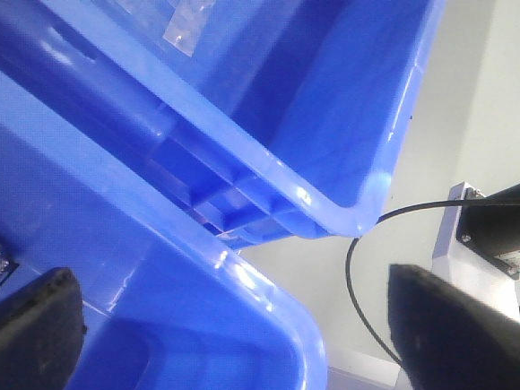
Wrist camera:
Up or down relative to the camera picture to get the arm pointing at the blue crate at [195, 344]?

Down

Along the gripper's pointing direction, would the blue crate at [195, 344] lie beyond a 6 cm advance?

Yep

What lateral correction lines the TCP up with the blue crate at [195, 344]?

Left by 2.0 cm

